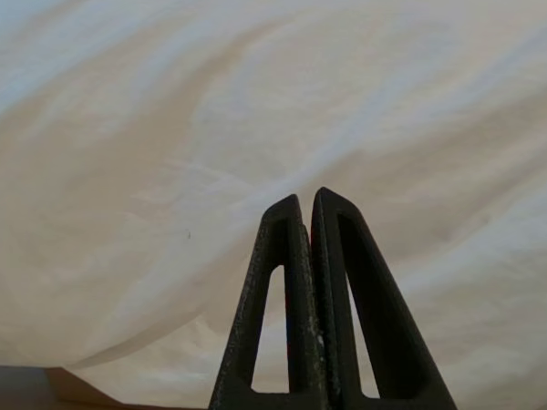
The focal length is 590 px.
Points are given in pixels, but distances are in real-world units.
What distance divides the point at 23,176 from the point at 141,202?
103mm

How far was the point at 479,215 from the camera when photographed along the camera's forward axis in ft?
1.41

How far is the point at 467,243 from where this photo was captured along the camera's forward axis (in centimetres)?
43.0

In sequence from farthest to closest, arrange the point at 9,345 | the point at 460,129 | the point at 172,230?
1. the point at 9,345
2. the point at 172,230
3. the point at 460,129

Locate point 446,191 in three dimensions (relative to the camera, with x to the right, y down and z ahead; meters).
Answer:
(0.124, -0.009, 0.431)

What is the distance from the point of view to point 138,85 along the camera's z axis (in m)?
0.48

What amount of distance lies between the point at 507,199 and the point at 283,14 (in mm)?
226

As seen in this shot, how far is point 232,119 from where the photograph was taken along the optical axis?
46.7 cm

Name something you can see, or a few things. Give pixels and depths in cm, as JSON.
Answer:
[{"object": "duvet", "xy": [219, 86], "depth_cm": 47.3}]

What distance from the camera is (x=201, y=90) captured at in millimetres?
475

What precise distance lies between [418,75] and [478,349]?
0.678 feet

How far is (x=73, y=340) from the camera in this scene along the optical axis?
52.1 cm

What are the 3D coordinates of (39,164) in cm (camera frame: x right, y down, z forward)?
(-19.3, -3.4, 48.4)

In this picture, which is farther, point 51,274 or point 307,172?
point 51,274

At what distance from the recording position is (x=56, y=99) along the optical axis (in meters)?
0.48

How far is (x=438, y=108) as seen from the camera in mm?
433

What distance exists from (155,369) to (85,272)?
10.9 cm

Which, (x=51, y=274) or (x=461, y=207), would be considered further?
(x=51, y=274)
